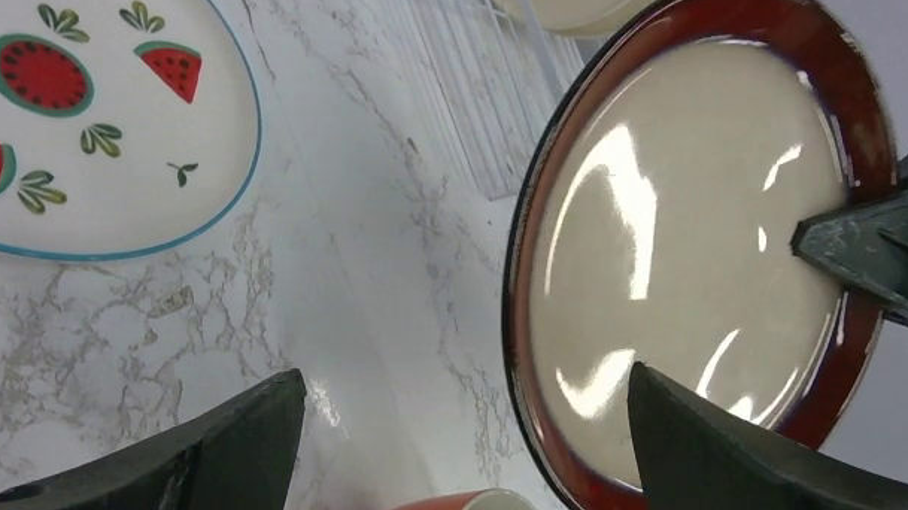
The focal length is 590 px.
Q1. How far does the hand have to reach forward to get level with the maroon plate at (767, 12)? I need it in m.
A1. approximately 0.119 m

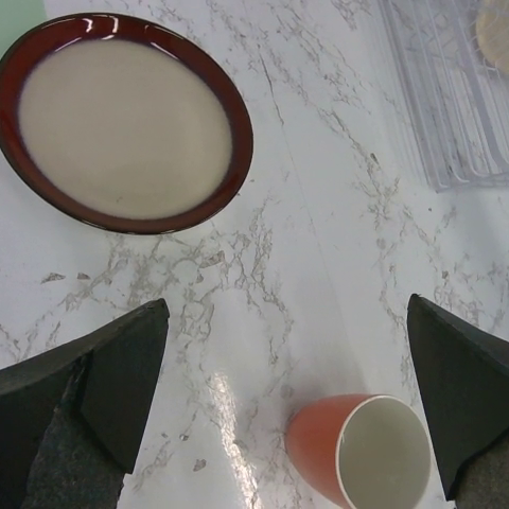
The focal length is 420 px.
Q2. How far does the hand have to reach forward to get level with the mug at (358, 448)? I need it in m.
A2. approximately 0.015 m

